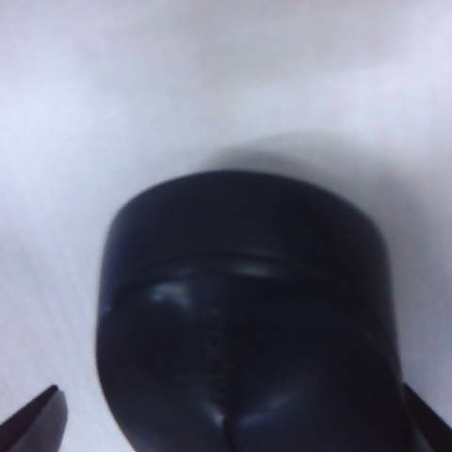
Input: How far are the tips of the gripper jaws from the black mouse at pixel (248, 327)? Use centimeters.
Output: roughly 2.7 cm
